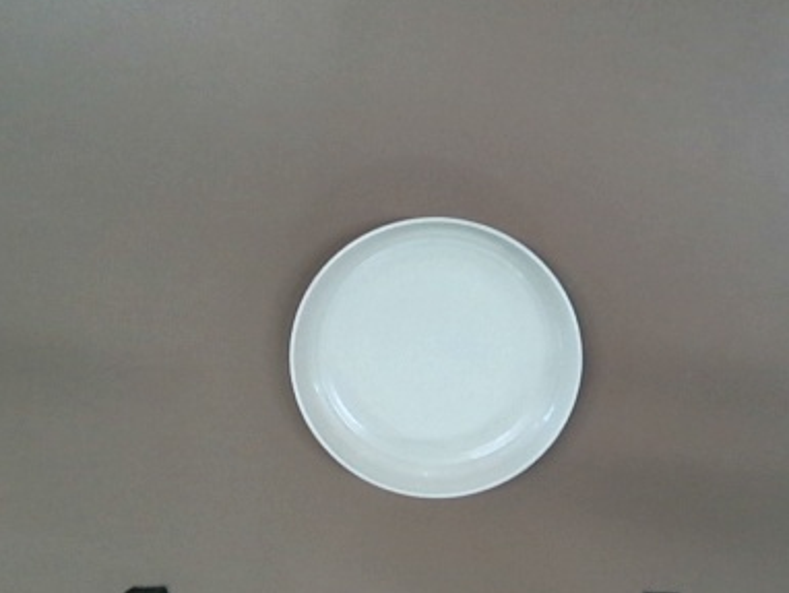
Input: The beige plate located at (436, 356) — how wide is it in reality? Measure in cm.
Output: 20.2 cm.
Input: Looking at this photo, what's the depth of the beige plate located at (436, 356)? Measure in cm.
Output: 56.3 cm.
